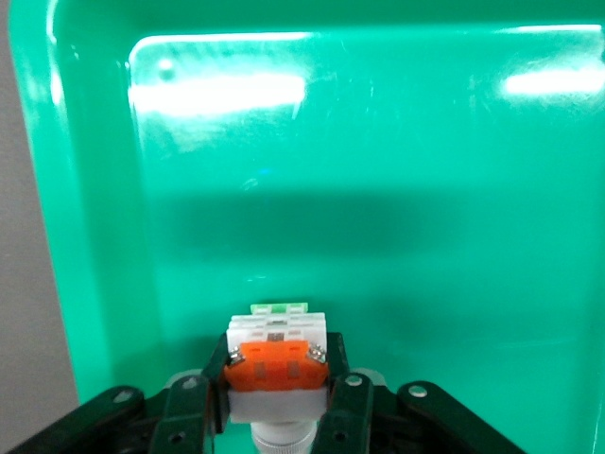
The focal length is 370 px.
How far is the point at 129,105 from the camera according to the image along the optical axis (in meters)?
0.143

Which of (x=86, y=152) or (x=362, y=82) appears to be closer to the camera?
(x=86, y=152)

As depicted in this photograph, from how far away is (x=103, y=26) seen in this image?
12.4 centimetres

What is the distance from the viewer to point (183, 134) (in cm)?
14.8

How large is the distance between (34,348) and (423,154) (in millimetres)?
192

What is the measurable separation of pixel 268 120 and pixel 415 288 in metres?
0.099

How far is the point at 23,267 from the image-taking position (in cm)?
15.5

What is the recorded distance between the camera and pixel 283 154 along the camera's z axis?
153 millimetres

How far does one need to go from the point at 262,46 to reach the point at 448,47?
76 mm

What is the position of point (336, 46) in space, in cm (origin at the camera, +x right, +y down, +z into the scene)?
(1.2, -7.4, 14.6)

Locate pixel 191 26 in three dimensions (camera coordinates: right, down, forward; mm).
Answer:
(-43, -77, 137)

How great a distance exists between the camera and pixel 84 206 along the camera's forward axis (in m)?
0.125

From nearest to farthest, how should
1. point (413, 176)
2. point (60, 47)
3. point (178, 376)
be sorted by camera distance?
point (60, 47) < point (178, 376) < point (413, 176)

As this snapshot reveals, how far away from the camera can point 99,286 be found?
0.131 m

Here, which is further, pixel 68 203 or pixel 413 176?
pixel 413 176

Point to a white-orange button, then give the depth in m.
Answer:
[276, 363], 0.129 m

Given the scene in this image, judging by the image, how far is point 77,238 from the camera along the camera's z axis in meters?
0.126

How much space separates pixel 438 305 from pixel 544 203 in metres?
0.067
